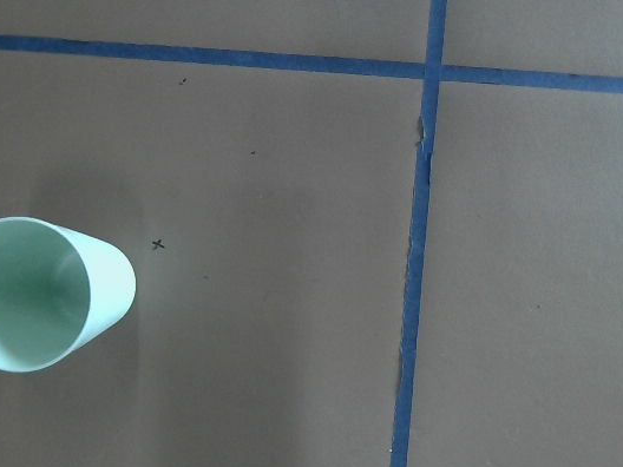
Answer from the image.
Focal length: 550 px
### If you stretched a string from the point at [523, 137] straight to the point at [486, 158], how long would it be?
2.6 centimeters

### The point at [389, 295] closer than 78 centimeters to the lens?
yes

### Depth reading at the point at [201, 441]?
34.7 centimeters

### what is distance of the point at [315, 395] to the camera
34.4 centimeters

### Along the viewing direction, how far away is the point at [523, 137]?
34.0 centimeters

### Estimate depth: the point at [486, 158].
34.1 centimeters

